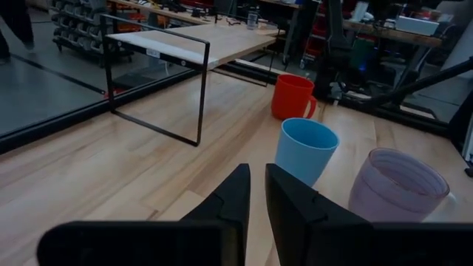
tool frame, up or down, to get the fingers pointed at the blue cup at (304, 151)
down

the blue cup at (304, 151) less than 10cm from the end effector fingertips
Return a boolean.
false

